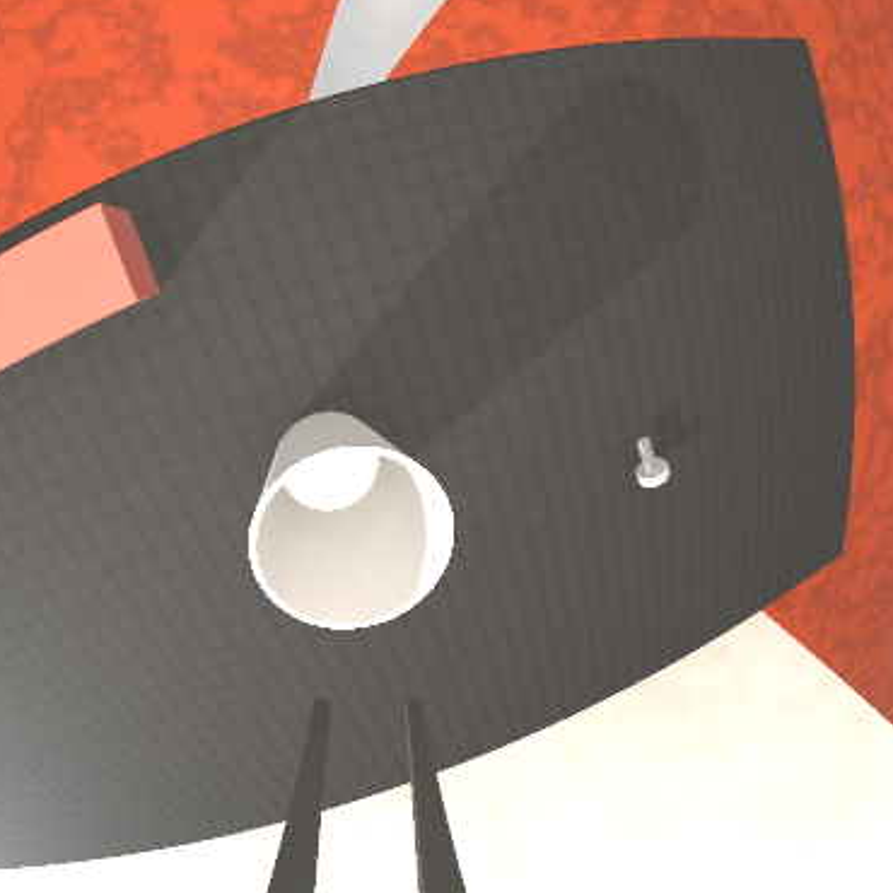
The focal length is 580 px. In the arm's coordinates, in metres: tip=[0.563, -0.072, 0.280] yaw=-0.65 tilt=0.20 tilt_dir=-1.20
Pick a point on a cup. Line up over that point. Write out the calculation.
Cup: at (348, 524)
Spot straight below the gripper: (313, 474)
Gap right in the image ≈ 0.019 m
Gap up in the image ≈ -0.026 m
Image right, in the arm's axes = (cos(yaw), sin(yaw)) = (cos(-0.65), sin(-0.65)) = (0.796, -0.605)
Image up, in the arm's axes = (-sin(yaw), cos(yaw)) = (0.605, 0.796)
Move = gap right · image right + gap up · image up = 0.019 · (0.796, -0.605) + (-0.026) · (0.605, 0.796) = (-0.001, -0.032) m
Goal = tip + move = (0.563, -0.072) + (-0.001, -0.032) = (0.562, -0.104) m
Length of the move = √((-0.001)² + (-0.032)²) = 0.032 m
Lined up before moving (within 0.02 m)? 0.032 ≥ 0.02, so no
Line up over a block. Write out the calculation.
Block: at (15, 307)
Spot straight below the gripper: (313, 474)
Gap right in the image ≈ -0.145 m
Gap up in the image ≈ 0.113 m
Image right, in the arm's axes = (cos(yaw), sin(yaw)) = (cos(-0.65), sin(-0.65)) = (0.796, -0.605)
Image up, in the arm's axes = (-sin(yaw), cos(yaw)) = (0.605, 0.796)
Move = gap right · image right + gap up · image up = -0.145 · (0.796, -0.605) + 0.113 · (0.605, 0.796) = (-0.047, 0.178) m
Goal = tip + move = (0.563, -0.072) + (-0.047, 0.178) = (0.516, 0.106) m
Length of the move = √((-0.047)² + 0.178²) = 0.184 m
Lined up before moving (within 0.02 m)? 0.184 ≥ 0.02, so no
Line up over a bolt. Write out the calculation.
Bolt: at (650, 467)
Spot straight below the gripper: (313, 474)
Gap right in the image ≈ 0.230 m
Gap up in the image ≈ -0.006 m
Image right, in the arm's axes = (cos(yaw), sin(yaw)) = (cos(-0.65), sin(-0.65)) = (0.796, -0.605)
Image up, in the arm's axes = (-sin(yaw), cos(yaw)) = (0.605, 0.796)
Move = gap right · image right + gap up · image up = 0.230 · (0.796, -0.605) + (-0.006) · (0.605, 0.796) = (0.179, -0.144) m
Goal = tip + move = (0.563, -0.072) + (0.179, -0.144) = (0.742, -0.216) m
Length of the move = √(0.179² + (-0.144)²) = 0.230 m
Lined up before moving (within 0.02 m)? 0.230 ≥ 0.02, so no
